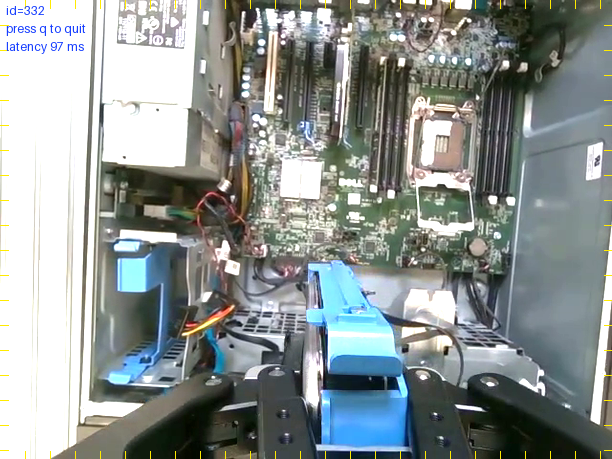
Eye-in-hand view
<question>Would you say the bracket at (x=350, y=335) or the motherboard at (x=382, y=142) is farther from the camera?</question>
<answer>The motherboard.</answer>
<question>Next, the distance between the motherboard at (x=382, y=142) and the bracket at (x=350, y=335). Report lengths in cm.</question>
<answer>35.6 centimeters.</answer>
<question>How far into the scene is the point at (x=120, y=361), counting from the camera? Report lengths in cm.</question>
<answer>32.5 centimeters.</answer>
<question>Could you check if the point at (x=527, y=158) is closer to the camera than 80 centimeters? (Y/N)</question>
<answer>Y.</answer>
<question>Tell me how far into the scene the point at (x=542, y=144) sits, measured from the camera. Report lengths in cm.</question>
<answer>40.0 centimeters.</answer>
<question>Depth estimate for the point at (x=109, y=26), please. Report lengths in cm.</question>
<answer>27.9 centimeters.</answer>
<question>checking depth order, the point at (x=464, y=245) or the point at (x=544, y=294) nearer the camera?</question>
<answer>The point at (x=544, y=294).</answer>
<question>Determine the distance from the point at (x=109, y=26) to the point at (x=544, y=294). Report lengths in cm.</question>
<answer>45.2 centimeters.</answer>
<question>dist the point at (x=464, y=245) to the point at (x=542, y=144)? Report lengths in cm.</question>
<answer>13.4 centimeters.</answer>
